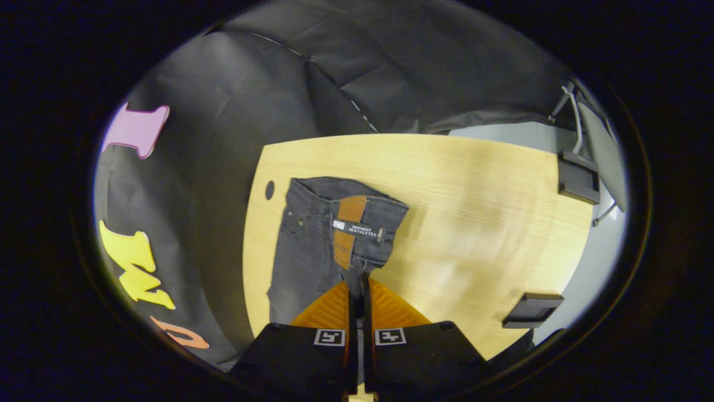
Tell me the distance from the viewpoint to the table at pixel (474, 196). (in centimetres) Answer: Looks like 18.1 centimetres.
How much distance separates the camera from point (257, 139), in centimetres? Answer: Approximately 49.5 centimetres.
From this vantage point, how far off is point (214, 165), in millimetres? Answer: Maybe 392 millimetres.
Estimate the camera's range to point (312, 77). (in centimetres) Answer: The camera is 49.0 centimetres from point (312, 77).
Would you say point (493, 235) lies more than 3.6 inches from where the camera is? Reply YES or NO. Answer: YES
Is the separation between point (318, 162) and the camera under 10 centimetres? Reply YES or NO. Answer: NO
